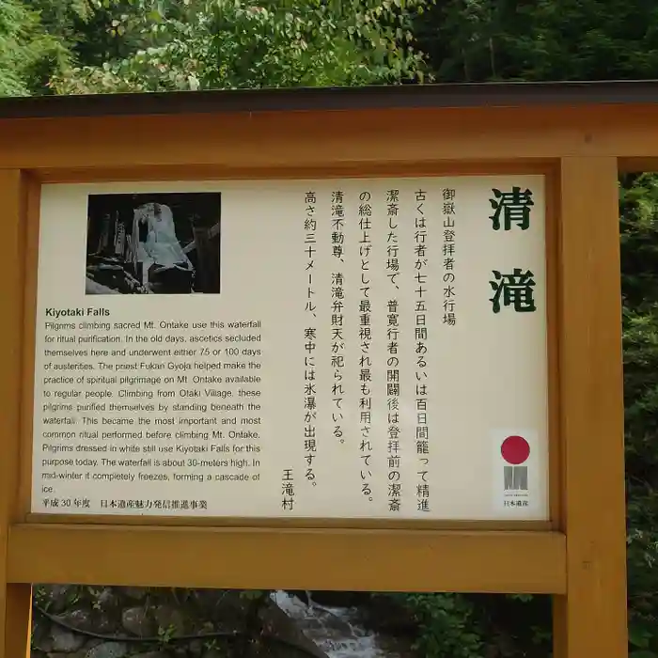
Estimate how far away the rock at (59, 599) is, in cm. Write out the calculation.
Edges: (41, 589), (80, 589)
Real span ≈ 28.1 cm
Span in the image = 80 − 41 = 39 px
Focal length ≈ 670 px
Distance = focal length × real span ÷ span in the image = 670 × 28.1 ÷ 39 = 482.7 cm
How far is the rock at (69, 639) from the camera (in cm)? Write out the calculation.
Edges: (51, 638), (83, 638)
Real span ≈ 22.1 cm
Span in the image = 83 − 51 = 32 px
Distance = focal length × real span ÷ span in the image = 670 × 22.1 ÷ 32 = 462.7 cm
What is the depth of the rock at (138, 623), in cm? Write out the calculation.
Edges: (121, 620), (154, 620)
Real span ≈ 22.5 cm
Span in the image = 154 − 121 = 33 px
Distance = focal length × real span ÷ span in the image = 670 × 22.5 ÷ 33 = 456.8 cm
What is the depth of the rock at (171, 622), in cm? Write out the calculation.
Edges: (165, 604), (165, 636)
Real span ≈ 21.9 cm
Span in the image = 636 − 604 = 32 px
Distance = focal length × real span ÷ span in the image = 670 × 21.9 ÷ 32 = 458.5 cm
